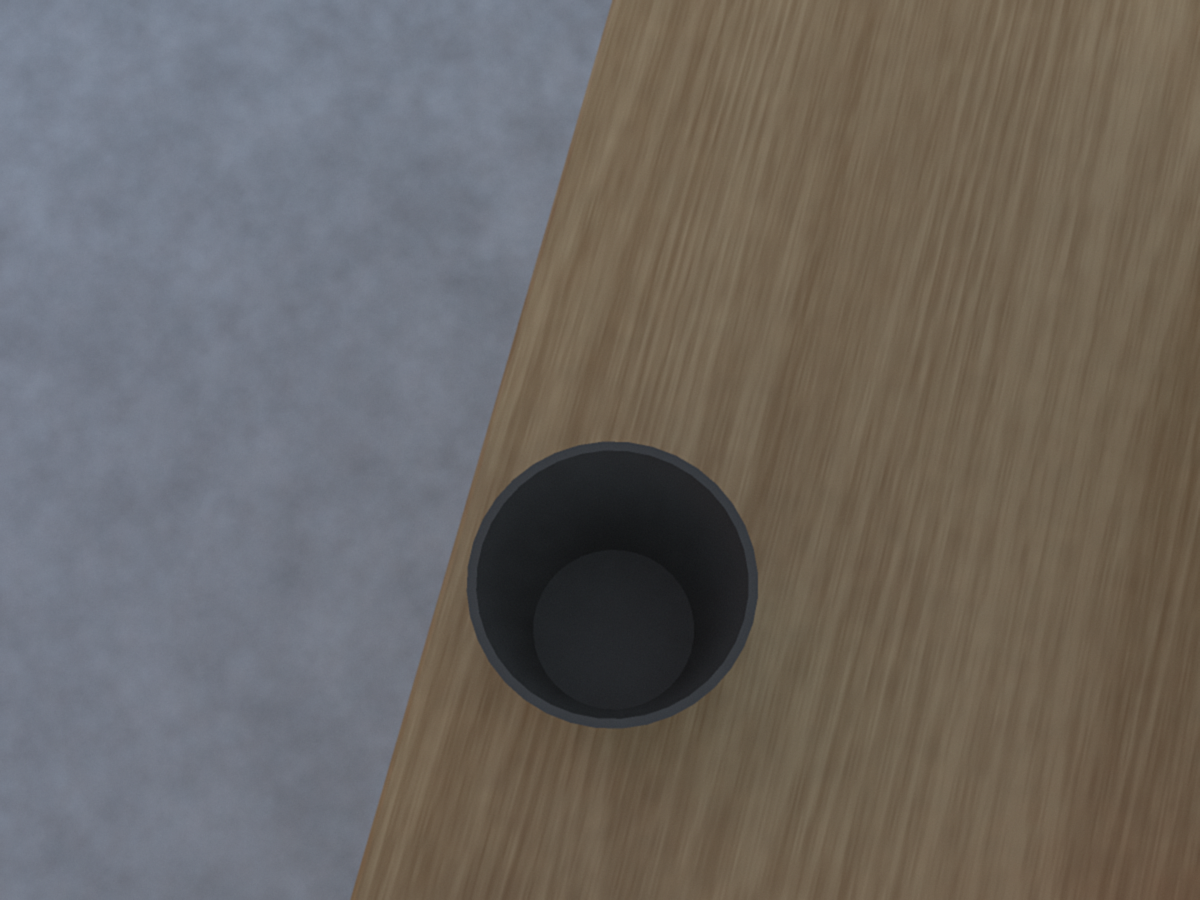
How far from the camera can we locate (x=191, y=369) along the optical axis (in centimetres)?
149.1

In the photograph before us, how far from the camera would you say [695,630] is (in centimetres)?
66.6

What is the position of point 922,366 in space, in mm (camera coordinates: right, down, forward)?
(121, -31, 697)

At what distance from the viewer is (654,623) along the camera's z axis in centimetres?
67.0

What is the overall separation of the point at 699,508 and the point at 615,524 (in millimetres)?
54

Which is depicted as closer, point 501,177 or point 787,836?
point 787,836

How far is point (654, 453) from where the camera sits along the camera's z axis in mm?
592

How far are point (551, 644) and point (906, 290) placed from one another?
0.191 m

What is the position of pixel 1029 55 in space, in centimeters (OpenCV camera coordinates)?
(16.9, -15.5, 72.9)

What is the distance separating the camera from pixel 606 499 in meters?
0.631

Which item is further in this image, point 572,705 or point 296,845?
point 296,845

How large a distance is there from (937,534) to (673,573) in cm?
9.9

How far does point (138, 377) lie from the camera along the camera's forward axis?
1.490 m

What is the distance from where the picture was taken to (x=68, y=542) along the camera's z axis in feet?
4.777

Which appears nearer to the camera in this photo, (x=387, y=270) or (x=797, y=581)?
(x=797, y=581)

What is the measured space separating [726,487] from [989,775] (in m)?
0.140

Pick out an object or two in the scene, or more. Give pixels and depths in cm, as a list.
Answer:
- cup [612,585]: 67.3 cm

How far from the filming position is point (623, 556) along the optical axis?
676mm
